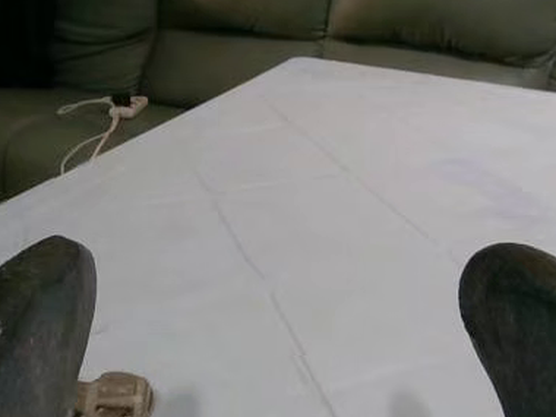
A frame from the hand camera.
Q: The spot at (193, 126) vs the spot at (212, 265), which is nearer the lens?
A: the spot at (212, 265)
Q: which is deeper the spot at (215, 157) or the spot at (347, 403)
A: the spot at (215, 157)
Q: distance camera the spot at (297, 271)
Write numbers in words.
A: thirty centimetres
